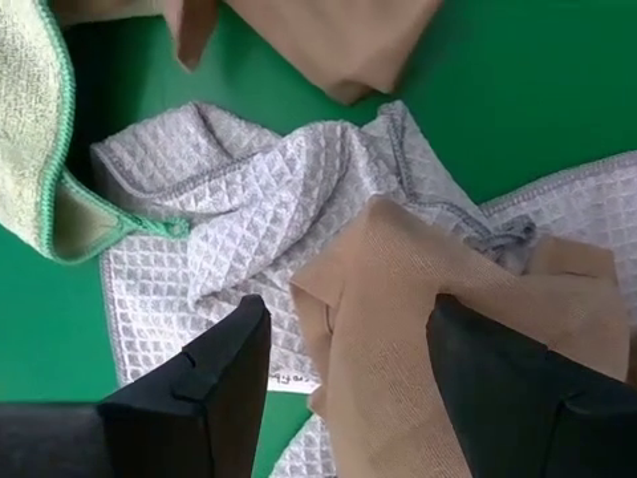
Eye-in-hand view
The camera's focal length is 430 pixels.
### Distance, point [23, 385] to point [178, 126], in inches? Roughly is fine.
Just about 6 in.

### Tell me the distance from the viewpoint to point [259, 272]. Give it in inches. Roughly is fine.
Around 7 in.

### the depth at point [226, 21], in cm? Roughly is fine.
Roughly 20 cm.

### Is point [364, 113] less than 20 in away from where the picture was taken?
yep

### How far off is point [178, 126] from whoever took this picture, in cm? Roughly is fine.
The depth is 19 cm.

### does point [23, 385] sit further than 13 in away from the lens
nope

